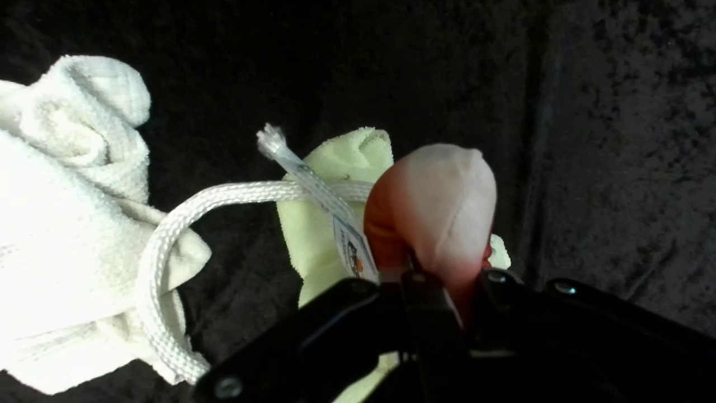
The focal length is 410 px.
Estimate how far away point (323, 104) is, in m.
0.28
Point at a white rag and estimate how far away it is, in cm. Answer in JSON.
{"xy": [67, 240], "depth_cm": 22.8}
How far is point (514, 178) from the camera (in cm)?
29.7
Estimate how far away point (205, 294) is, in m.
0.28
